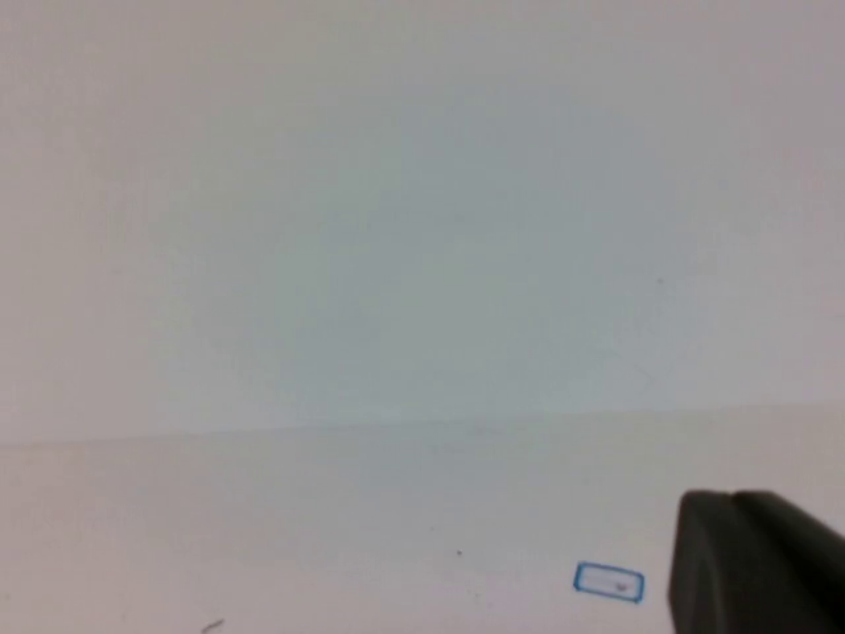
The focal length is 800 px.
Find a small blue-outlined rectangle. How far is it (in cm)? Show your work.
Pixel: (608, 581)
Edges: (576, 574), (643, 588)
Size in the image = sqrt((643 - 576)^2 + (588 - 574)^2) = 68 px
True size ≈ 3.8 cm
Distance from the camera = focal length * true size / size in the image = 800 * 3.8 / 68 = 44.7 cm
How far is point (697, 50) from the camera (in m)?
0.480
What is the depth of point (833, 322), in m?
0.566
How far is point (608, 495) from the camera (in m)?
0.534
